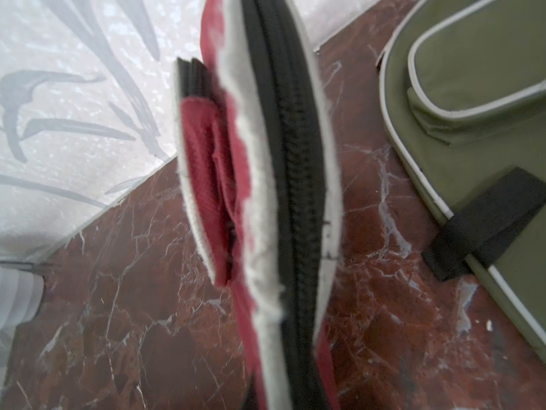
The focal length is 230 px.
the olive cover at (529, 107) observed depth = 12.9cm
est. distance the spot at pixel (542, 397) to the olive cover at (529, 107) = 14.8cm
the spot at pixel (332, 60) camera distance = 24.4cm
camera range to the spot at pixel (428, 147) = 15.7cm
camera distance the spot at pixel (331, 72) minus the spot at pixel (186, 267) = -4.7cm
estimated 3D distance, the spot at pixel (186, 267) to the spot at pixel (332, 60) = 27.8cm
